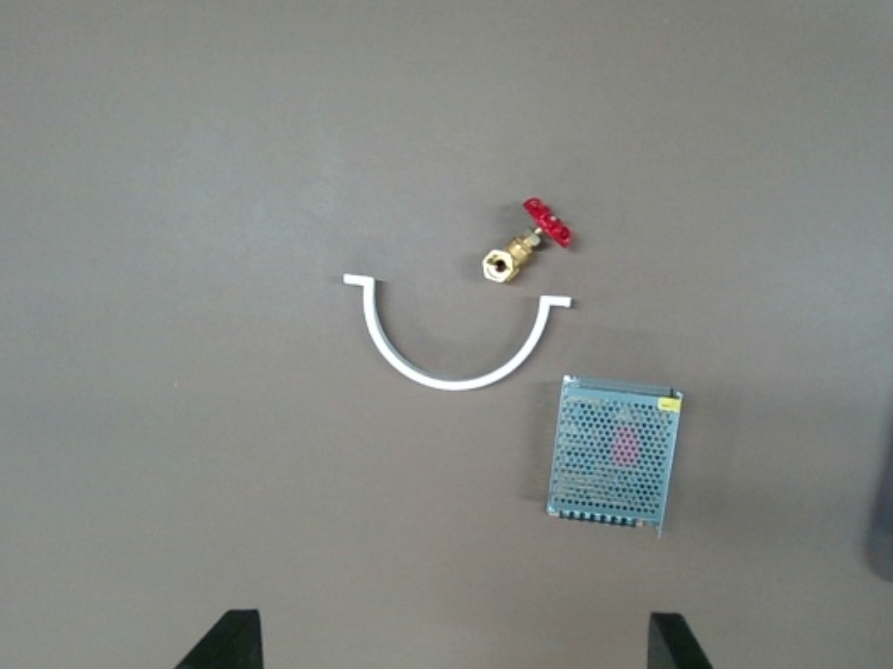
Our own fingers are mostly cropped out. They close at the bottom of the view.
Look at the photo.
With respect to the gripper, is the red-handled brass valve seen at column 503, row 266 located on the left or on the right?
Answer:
right
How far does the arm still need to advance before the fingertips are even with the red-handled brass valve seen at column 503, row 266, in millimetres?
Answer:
421
